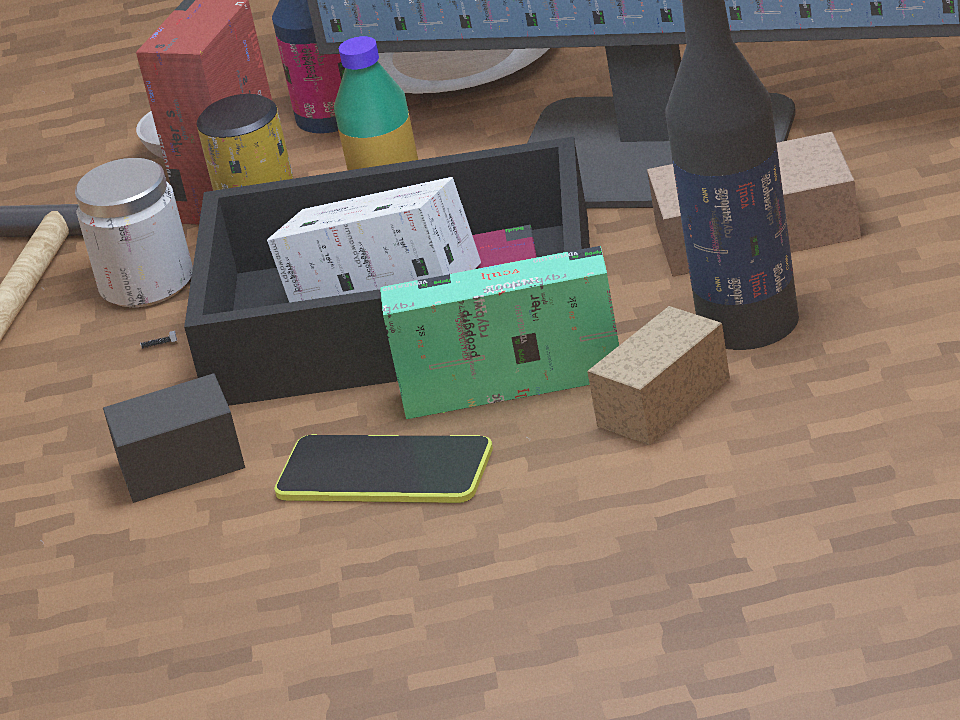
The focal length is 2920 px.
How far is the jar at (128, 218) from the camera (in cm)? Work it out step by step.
Actual size ≈ 11.9 cm
Opposite edges: (114, 161), (151, 304)
Size in the image = √((151 - 114)² + (304 - 161)²) = 148 px
Depth = focal length · actual size / size in the image = 2920 · 11.9 / 148 = 234.8 cm
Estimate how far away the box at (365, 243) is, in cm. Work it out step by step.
Actual size ≈ 15.1 cm
Opposite edges: (275, 263), (467, 222)
Size in the image = √((467 - 275)² + (263 - 222)²) = 196 px
Depth = focal length · actual size / size in the image = 2920 · 15.1 / 196 = 225.0 cm
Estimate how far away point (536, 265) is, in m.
2.124
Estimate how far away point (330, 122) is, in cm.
254.0
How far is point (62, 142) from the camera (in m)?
2.615
